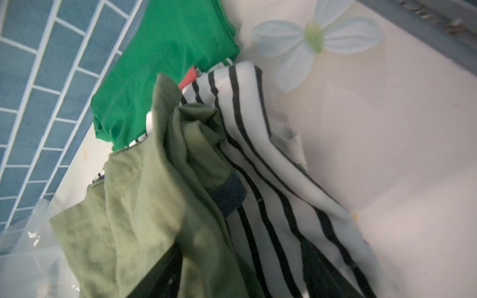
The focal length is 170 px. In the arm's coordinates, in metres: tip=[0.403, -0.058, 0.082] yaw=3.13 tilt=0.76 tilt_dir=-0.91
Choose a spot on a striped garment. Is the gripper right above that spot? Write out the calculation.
Striped garment: pixel (290, 227)
Going straight down, the gripper lands at: (279, 219)
Offset right in the picture ≈ 0.022 m
Offset up in the picture ≈ 0.008 m (measured parallel to the ground, though from here the point appears below the landing spot)
Picture right, in the arm's axes = (cos(yaw), sin(yaw)) = (cos(3.13), sin(3.13)) = (-1.000, 0.012)
Picture up, in the arm's axes = (-sin(yaw), cos(yaw)) = (-0.012, -1.000)
Move = offset right * picture right + offset up * picture up = 0.022 * (-1.000, 0.012) + 0.008 * (-0.012, -1.000) = (-0.022, -0.008) m
Target = tip + move = (0.403, -0.058) + (-0.022, -0.008) = (0.381, -0.066) m
Length of the move = sqrt((-0.022)^2 + (-0.008)^2) = 0.023 m
Lined up (within 0.02 m)? 0.023 >= 0.02, so no
